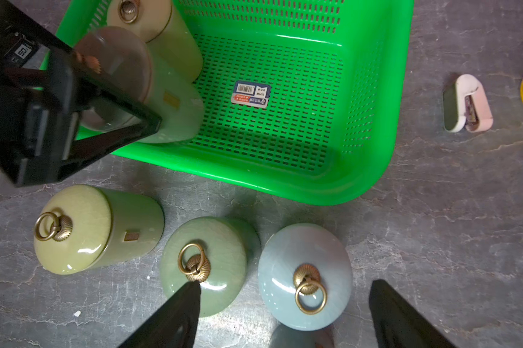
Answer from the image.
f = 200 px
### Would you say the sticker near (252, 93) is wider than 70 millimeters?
no

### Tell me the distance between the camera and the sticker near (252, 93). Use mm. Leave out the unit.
303

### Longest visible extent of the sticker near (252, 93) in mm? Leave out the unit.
55

